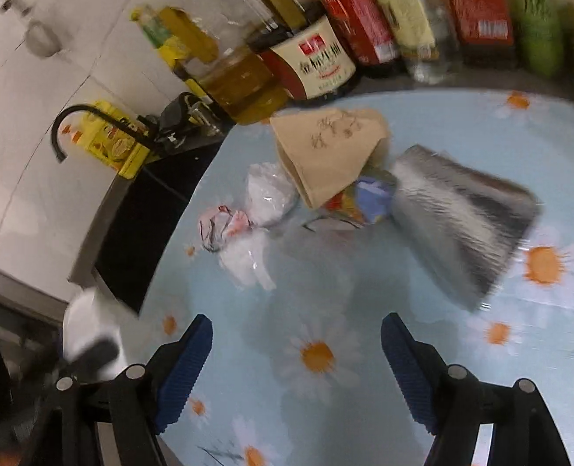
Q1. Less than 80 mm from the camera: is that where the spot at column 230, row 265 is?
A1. no

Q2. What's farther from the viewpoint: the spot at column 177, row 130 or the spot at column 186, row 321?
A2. spot at column 177, row 130

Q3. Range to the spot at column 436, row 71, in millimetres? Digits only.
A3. 200

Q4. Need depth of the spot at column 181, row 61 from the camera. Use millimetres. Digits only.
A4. 306

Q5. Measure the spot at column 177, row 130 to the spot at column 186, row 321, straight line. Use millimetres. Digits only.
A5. 457

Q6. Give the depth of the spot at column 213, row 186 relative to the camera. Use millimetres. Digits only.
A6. 341

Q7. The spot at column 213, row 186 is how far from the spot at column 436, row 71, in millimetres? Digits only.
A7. 298

